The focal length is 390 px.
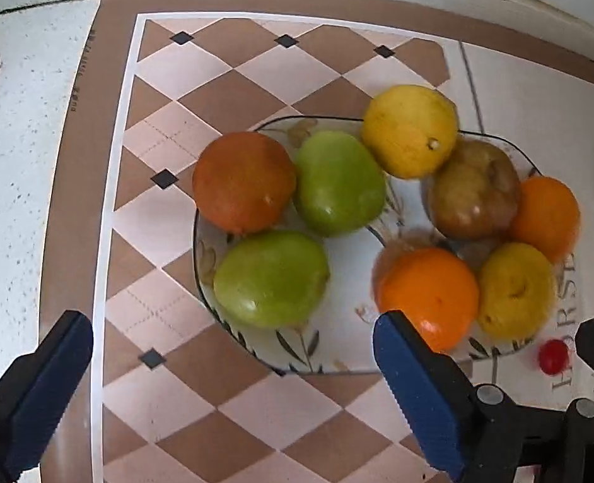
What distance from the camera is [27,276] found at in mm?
220

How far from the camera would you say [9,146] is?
22.9 centimetres

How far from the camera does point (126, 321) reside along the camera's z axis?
22.8 centimetres

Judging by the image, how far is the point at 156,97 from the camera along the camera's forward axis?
25.3cm

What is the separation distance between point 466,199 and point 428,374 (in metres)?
0.154

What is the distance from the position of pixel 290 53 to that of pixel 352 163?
12.7cm

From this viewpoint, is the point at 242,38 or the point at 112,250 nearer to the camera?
the point at 112,250

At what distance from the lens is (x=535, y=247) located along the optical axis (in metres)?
0.228

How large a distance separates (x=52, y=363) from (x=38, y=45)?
0.302 meters

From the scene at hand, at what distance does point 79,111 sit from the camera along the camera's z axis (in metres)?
0.242

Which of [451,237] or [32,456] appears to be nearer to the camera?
[32,456]

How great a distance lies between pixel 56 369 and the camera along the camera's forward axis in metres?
0.081

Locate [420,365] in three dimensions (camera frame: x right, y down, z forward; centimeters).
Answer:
(3.2, 3.1, 9.1)

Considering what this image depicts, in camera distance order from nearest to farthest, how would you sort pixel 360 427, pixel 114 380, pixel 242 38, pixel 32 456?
pixel 32 456, pixel 114 380, pixel 360 427, pixel 242 38

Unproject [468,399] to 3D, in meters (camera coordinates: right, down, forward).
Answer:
(0.041, 0.037, 0.078)

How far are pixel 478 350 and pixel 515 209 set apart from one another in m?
0.095

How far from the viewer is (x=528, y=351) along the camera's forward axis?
27.0 centimetres

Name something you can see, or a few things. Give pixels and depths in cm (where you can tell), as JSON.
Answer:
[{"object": "yellow lemon", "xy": [410, 131], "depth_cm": 19.9}, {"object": "floral glass plate", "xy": [292, 361]}]
